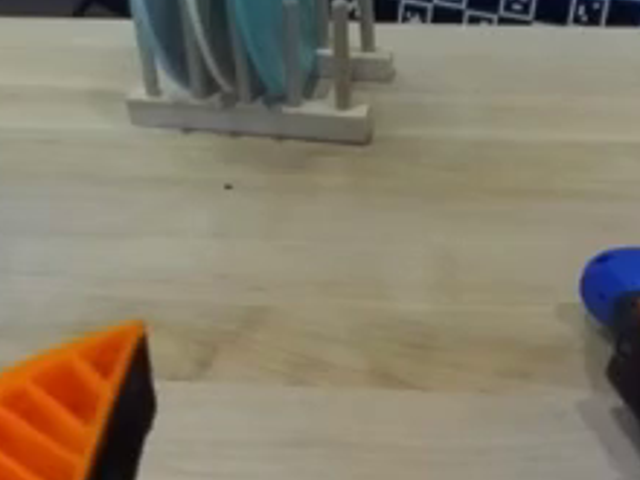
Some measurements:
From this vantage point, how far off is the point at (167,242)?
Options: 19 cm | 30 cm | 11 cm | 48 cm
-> 48 cm
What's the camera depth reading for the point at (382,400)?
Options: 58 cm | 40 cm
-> 40 cm
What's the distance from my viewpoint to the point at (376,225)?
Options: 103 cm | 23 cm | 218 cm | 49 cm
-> 49 cm
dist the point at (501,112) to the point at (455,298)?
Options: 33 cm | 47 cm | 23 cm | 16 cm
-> 16 cm
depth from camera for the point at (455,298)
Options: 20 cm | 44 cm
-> 44 cm
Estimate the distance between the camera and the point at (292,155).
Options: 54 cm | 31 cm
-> 54 cm
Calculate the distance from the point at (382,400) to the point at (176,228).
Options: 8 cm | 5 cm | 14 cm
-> 14 cm
